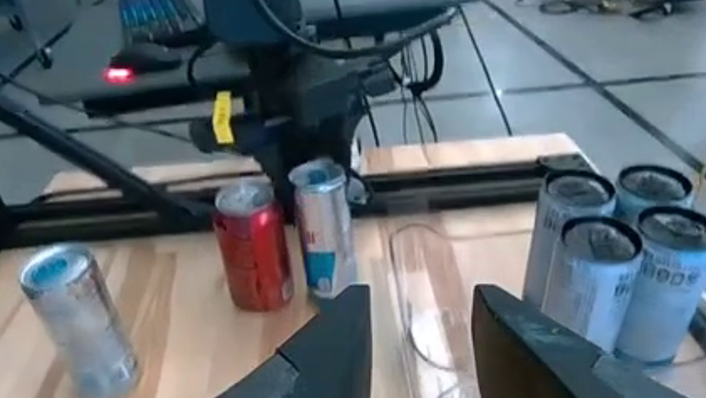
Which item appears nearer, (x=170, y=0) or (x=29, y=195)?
(x=29, y=195)

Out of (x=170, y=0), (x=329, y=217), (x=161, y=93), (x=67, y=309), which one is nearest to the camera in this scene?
(x=67, y=309)

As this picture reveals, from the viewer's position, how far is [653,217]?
38.8 centimetres

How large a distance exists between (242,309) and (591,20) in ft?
14.920

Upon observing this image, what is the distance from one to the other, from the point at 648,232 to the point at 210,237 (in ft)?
1.575

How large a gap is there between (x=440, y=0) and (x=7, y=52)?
3.549 m

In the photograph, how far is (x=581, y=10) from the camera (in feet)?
15.148

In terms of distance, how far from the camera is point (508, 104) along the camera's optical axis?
10.063 feet

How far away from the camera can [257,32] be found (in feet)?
1.279

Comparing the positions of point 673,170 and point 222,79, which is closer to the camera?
point 673,170

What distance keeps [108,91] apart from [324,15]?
0.391m

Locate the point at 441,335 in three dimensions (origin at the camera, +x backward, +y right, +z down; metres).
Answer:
(-0.516, 0.085, 0.130)

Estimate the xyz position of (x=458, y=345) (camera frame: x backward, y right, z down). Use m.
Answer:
(-0.503, 0.099, 0.136)

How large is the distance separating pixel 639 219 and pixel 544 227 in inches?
2.83

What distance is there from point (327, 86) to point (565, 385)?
38.4 centimetres

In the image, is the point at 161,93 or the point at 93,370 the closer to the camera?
the point at 93,370

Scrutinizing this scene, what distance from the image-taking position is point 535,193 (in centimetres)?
69.2

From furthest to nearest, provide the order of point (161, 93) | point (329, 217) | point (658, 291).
point (161, 93) → point (329, 217) → point (658, 291)

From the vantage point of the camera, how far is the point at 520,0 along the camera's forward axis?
4939mm

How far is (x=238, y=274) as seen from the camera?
525mm

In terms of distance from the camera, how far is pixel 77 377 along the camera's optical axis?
453mm

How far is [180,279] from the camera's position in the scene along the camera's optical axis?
60.3 centimetres

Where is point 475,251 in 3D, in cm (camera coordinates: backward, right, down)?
(-62.0, 14.0, 6.0)
